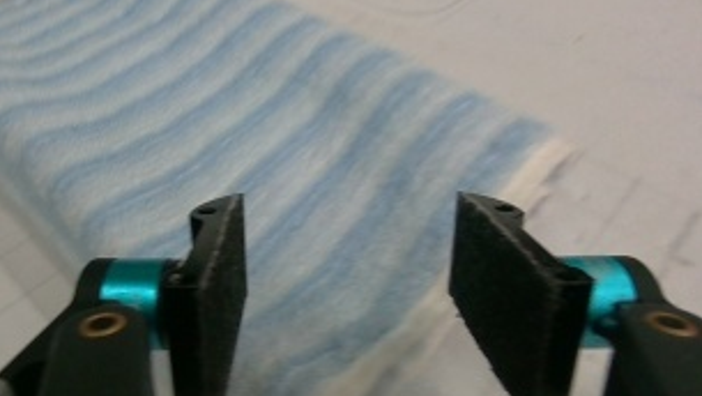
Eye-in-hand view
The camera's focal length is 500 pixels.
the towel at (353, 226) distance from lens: 15.8 cm.
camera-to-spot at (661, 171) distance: 18.7 cm.
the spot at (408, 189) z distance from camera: 16.5 cm.
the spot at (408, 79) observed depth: 18.6 cm.
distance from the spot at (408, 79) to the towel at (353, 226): 6.3 cm.
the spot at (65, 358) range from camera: 5.7 cm.
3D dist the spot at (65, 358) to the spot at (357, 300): 9.2 cm.
